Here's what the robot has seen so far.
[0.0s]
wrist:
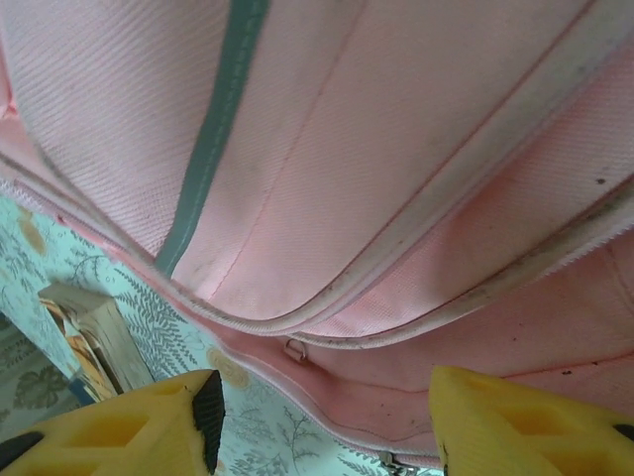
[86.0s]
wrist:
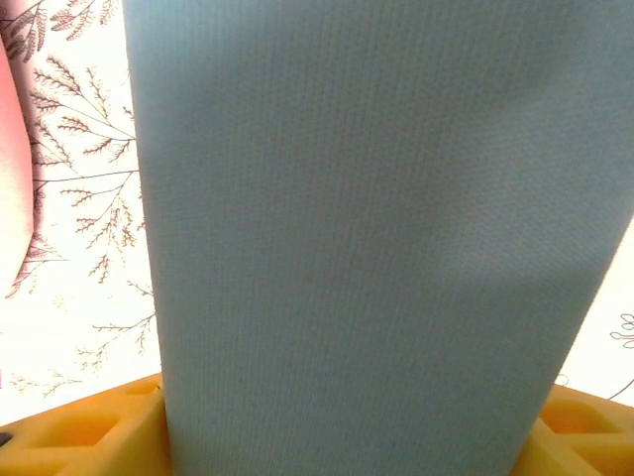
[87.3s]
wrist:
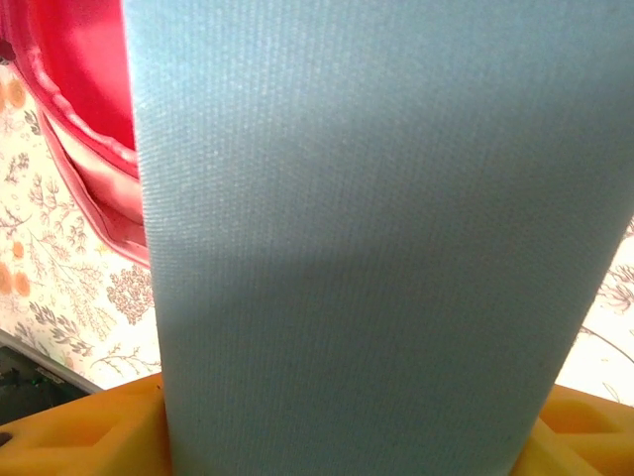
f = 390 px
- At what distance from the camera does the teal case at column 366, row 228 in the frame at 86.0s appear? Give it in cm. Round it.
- Approx. 5 centimeters.
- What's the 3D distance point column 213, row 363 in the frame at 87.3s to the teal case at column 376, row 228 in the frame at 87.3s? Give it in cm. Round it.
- Approx. 3 centimeters.
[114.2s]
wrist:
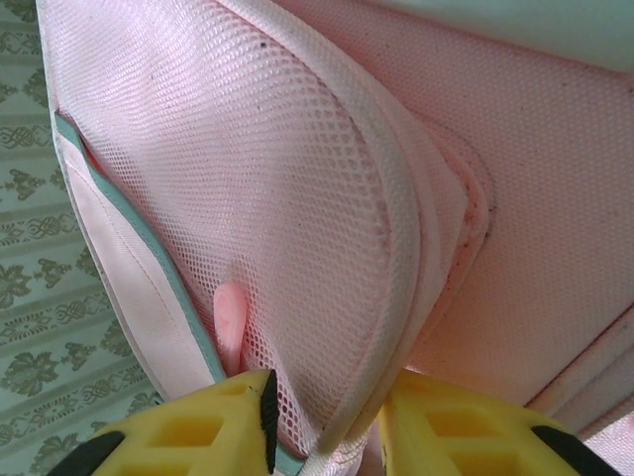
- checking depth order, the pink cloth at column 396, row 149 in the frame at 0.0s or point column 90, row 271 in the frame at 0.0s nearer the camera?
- The pink cloth at column 396, row 149 in the frame at 0.0s.
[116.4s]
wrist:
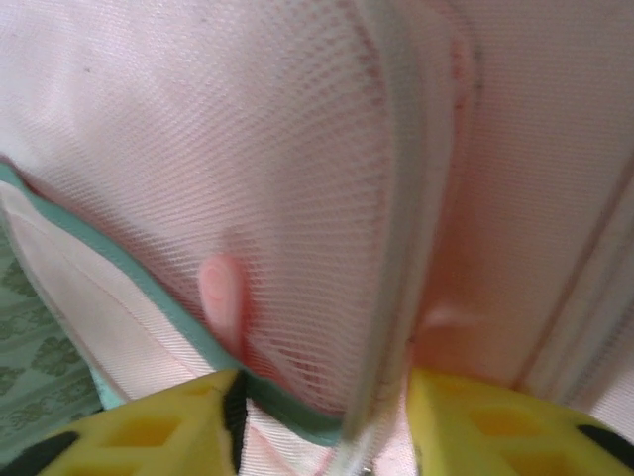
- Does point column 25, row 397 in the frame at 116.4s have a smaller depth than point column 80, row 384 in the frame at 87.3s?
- Nope.
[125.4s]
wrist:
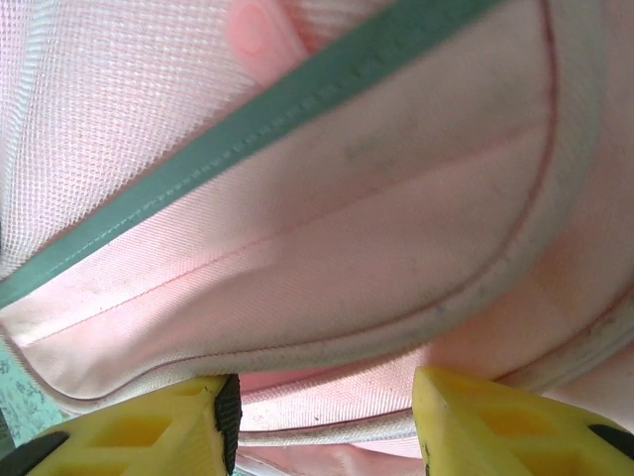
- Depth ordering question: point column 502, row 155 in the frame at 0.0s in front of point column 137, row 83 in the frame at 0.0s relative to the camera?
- Yep.
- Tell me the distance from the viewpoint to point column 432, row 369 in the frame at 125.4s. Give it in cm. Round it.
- Approx. 9 centimeters.
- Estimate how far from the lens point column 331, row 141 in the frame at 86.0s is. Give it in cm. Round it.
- Approx. 5 centimeters.
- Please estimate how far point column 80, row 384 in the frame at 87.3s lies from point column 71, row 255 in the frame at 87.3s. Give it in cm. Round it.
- Approx. 14 centimeters.
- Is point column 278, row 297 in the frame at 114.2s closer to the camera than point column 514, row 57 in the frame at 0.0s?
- Nope.
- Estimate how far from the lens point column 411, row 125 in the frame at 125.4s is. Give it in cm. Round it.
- Approx. 8 centimeters.
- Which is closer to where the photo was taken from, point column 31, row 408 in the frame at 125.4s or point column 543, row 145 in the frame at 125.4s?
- Point column 543, row 145 in the frame at 125.4s.
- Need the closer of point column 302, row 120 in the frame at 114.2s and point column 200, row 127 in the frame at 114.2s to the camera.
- Point column 302, row 120 in the frame at 114.2s.
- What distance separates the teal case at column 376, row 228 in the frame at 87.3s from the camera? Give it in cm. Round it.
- Approx. 5 centimeters.
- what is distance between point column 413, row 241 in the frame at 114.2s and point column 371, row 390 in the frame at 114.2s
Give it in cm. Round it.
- Approx. 3 centimeters.
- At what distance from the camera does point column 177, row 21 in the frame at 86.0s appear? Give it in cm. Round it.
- Approx. 5 centimeters.
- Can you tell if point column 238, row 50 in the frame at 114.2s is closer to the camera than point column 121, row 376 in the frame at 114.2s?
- Yep.
